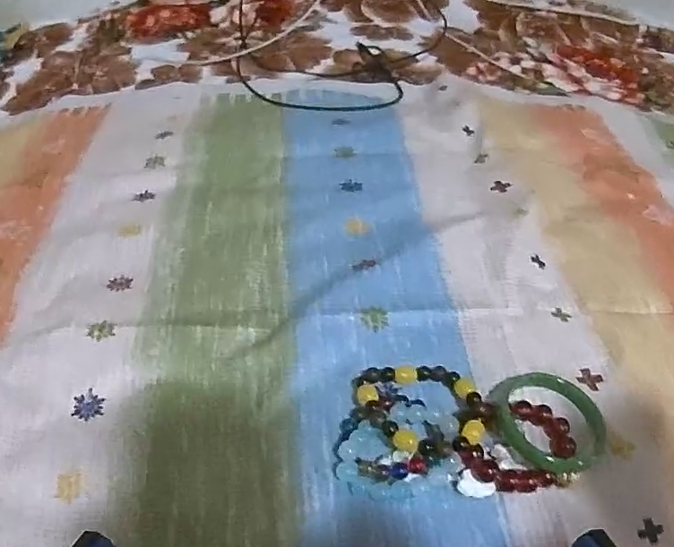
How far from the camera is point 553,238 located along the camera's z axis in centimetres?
45.4

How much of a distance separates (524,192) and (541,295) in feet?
0.486

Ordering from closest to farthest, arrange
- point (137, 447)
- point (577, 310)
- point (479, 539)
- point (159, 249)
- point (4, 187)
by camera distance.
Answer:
point (479, 539) < point (137, 447) < point (577, 310) < point (159, 249) < point (4, 187)

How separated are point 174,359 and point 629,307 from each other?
342 mm

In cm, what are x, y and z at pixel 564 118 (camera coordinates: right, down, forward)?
(29.0, -21.3, 66.0)

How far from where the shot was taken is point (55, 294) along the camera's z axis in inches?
15.20

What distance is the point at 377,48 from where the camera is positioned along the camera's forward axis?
0.760 metres

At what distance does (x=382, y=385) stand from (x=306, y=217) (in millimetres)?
182

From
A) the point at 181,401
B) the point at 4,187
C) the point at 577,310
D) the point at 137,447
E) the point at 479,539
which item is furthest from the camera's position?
the point at 4,187

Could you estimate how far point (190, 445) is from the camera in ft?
0.968

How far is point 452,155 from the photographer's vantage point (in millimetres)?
552

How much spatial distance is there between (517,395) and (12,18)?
1.028 metres

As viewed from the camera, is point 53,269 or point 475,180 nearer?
point 53,269

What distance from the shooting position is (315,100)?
2.103 ft

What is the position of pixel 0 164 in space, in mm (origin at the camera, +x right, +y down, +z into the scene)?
(-385, -145, 550)

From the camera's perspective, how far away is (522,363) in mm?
348

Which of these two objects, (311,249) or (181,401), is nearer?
(181,401)

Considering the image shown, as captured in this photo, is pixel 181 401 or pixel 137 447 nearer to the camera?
pixel 137 447

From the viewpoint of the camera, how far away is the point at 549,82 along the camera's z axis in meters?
0.744

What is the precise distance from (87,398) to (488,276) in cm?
29.8

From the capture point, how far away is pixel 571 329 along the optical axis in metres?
0.374

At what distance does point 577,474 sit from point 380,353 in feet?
0.480

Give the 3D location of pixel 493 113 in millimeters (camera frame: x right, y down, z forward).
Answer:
(186, -201, 637)
